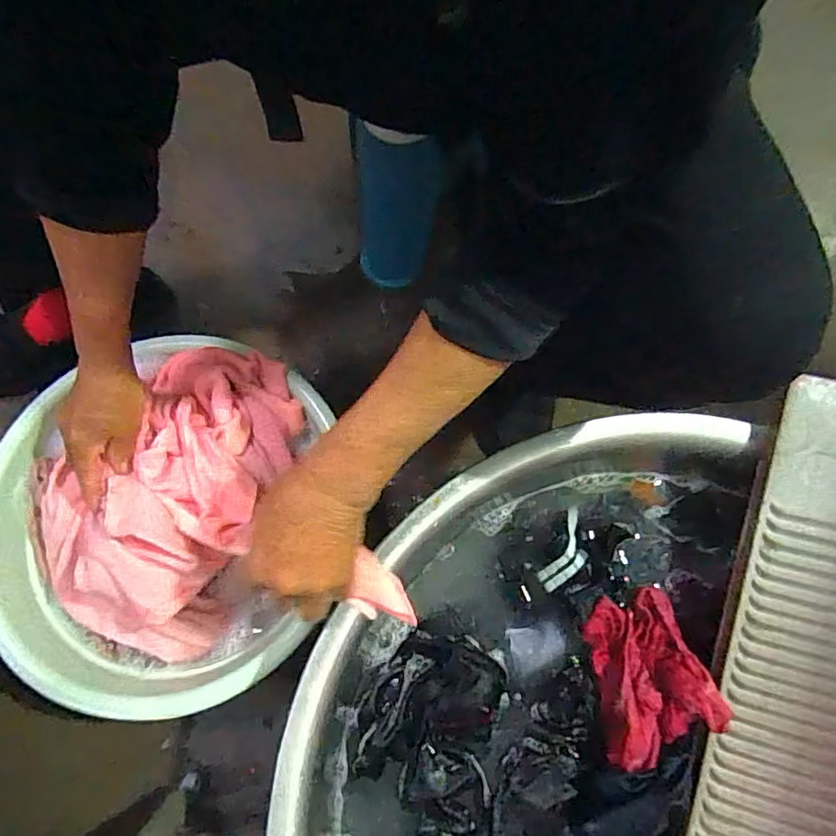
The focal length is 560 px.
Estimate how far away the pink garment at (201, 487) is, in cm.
55.0
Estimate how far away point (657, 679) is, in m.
0.484
